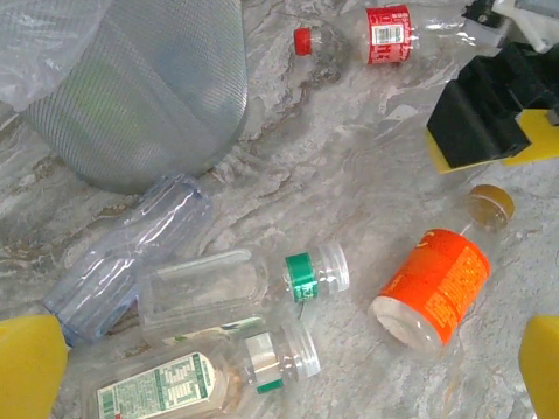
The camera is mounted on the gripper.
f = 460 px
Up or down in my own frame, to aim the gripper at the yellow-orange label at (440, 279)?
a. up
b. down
b
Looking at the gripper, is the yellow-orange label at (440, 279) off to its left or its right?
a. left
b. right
b
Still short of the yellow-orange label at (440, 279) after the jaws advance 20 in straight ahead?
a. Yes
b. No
b
